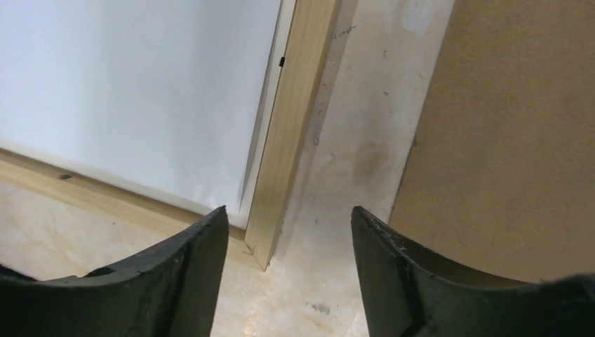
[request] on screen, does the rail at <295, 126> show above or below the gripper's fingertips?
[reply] above
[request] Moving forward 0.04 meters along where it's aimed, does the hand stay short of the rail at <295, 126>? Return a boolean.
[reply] false
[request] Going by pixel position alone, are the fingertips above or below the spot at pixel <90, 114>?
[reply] below
